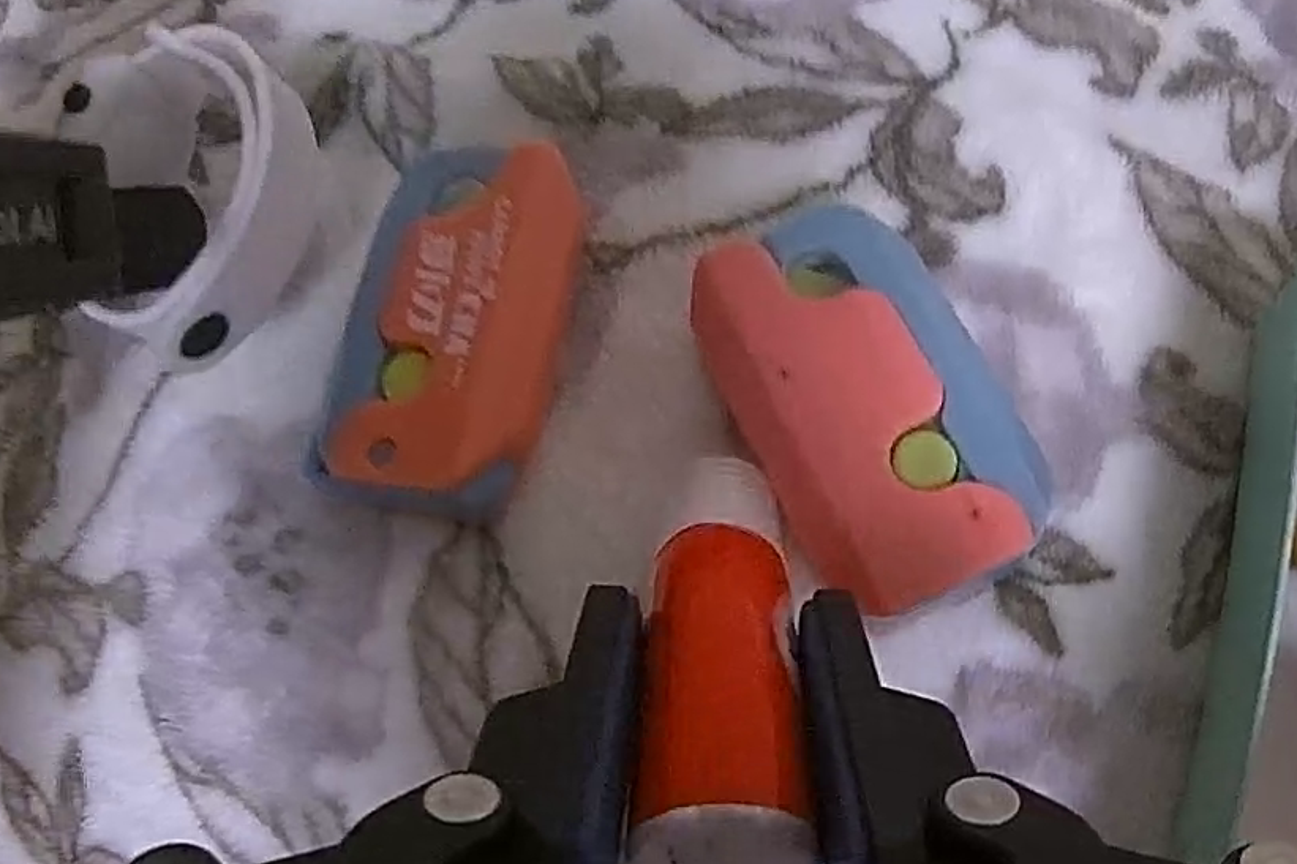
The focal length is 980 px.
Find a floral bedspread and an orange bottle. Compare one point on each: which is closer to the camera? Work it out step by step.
Floral bedspread: at (1125, 5), depth: about 20.8 cm
Orange bottle: at (721, 811), depth: about 8.7 cm
Compare the depths: 8.7 < 20.8
Closer to the camera: orange bottle
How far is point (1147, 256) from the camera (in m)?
0.179
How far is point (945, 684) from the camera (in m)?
0.150
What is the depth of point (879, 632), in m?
0.155
